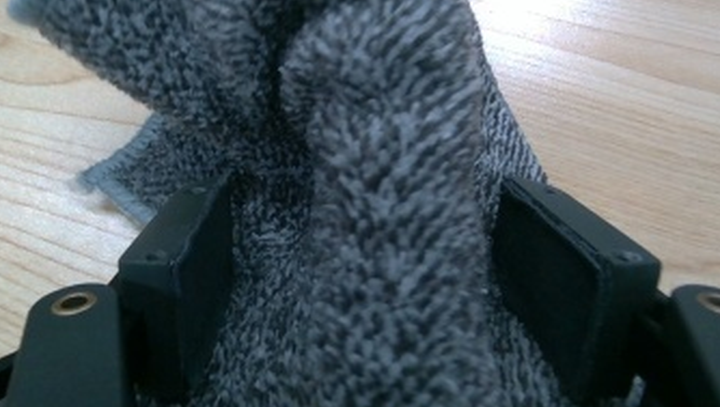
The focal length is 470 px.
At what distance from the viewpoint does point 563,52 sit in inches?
5.76

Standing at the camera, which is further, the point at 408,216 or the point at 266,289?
the point at 266,289

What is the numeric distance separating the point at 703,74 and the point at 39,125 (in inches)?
7.65

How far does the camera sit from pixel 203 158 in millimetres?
98

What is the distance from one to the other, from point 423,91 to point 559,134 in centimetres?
7.8

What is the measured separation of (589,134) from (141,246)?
11.9cm

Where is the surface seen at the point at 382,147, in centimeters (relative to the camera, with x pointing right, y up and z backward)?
(0.3, 0.8, -6.8)

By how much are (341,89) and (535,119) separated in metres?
0.08

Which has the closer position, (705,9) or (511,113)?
(511,113)

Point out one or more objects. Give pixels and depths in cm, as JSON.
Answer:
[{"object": "towel", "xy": [356, 173], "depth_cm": 6.8}]

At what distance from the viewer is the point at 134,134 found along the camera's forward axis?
124 mm

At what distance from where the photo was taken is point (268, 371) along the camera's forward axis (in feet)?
0.27

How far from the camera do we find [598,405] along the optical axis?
0.08m

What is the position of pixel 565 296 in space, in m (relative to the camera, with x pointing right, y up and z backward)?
(0.032, -0.015, -0.077)

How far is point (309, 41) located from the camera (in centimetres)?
7.0

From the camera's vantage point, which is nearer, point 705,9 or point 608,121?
point 608,121

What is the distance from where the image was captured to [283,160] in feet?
0.30

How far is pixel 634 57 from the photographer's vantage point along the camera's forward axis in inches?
5.80
